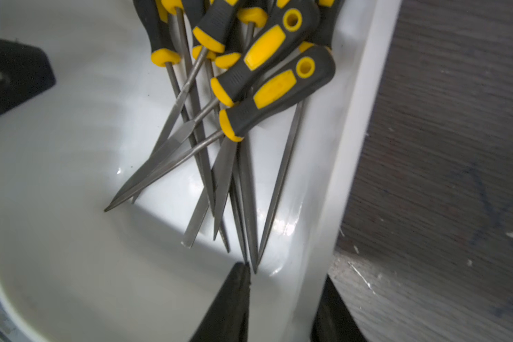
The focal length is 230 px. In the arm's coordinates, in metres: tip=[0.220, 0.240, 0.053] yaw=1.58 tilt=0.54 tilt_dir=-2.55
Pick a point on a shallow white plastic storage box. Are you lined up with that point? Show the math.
Shallow white plastic storage box: pixel (98, 279)
Where the gripper would land: (303, 239)
Offset right in the picture ≈ -0.110 m
Offset up in the picture ≈ -0.024 m
Picture right, in the arm's axes = (cos(yaw), sin(yaw)) = (cos(1.58), sin(1.58)) = (-0.009, 1.000)
Picture up, in the arm's axes = (-sin(yaw), cos(yaw)) = (-1.000, -0.009)
Move = offset right · picture right + offset up · picture up = -0.110 · (-0.009, 1.000) + (-0.024) · (-1.000, -0.009) = (0.025, -0.110) m
Goal = tip + move = (0.220, 0.240) + (0.025, -0.110) = (0.245, 0.130) m
Length of the move = √(0.025² + (-0.110)²) = 0.113 m
Lined up (within 0.02 m)? 0.113 ≥ 0.02, so no
